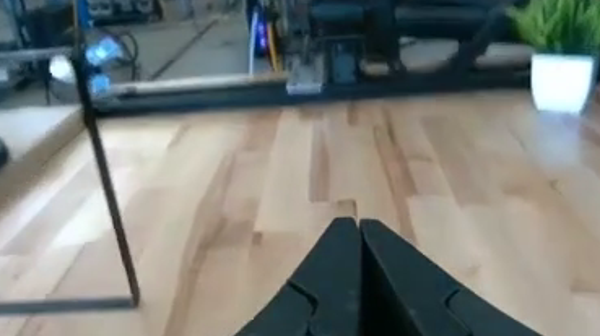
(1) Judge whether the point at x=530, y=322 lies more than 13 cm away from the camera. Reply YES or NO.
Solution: YES
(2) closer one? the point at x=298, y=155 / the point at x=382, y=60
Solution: point at x=298, y=155
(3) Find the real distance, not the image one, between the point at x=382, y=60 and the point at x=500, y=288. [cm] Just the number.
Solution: 44.7
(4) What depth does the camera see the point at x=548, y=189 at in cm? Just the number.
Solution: 46.0
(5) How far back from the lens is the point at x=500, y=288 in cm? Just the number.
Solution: 35.2
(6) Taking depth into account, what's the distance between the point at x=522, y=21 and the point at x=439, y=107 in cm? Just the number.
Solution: 14.0
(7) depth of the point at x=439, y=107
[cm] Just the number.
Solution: 66.4
